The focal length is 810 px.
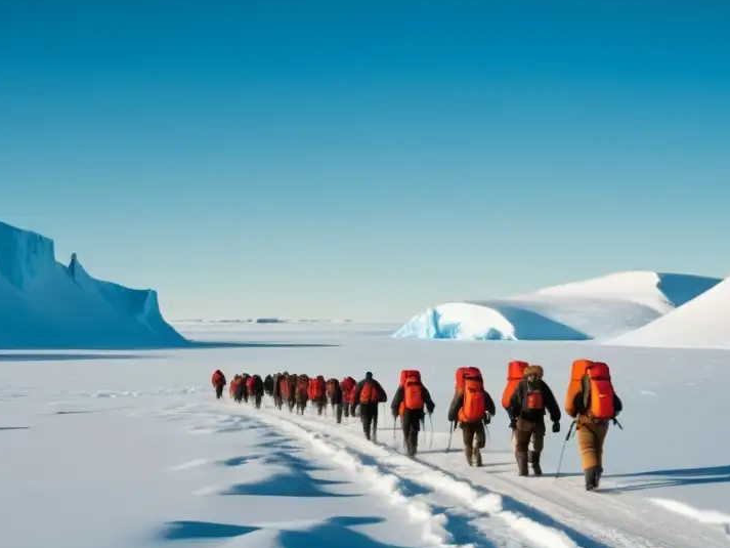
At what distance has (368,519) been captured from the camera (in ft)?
22.6

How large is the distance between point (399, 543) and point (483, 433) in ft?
17.1

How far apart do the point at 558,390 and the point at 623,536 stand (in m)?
21.6

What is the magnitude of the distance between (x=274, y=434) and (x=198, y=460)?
14.9ft

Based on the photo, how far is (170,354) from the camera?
7892cm

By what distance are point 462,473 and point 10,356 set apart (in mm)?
66332

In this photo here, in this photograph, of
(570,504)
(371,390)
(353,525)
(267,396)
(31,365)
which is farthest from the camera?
(31,365)

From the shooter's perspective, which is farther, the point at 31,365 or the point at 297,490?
the point at 31,365

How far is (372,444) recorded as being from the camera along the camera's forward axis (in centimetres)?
1387

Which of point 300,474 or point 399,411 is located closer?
point 300,474

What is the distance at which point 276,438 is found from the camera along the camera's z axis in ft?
46.8

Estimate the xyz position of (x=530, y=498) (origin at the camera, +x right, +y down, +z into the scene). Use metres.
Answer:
(1.67, 2.26, 8.05)

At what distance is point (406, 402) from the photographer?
40.1ft

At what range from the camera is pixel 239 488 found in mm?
8381

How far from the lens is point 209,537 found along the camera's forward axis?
20.1ft

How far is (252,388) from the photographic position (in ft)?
82.0

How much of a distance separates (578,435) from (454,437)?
654 centimetres

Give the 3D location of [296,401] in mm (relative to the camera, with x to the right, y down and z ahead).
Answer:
(-1934, 3618, 23015)

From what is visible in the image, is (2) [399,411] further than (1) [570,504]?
Yes

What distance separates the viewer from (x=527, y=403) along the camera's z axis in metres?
9.87

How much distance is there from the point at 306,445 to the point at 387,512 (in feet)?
21.3

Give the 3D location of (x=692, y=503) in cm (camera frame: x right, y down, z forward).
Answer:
(323, 227, 780)

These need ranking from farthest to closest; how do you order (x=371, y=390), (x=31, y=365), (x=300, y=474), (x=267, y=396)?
(x=31, y=365) > (x=267, y=396) > (x=371, y=390) > (x=300, y=474)
